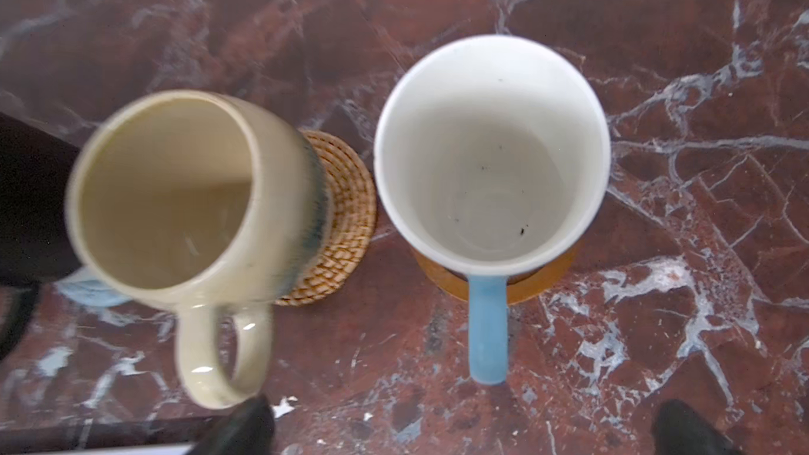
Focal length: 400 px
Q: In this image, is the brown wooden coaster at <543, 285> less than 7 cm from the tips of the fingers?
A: No
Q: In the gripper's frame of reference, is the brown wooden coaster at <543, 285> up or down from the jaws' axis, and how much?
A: Down: 6.0 cm
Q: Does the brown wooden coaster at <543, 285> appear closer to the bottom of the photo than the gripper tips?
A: No
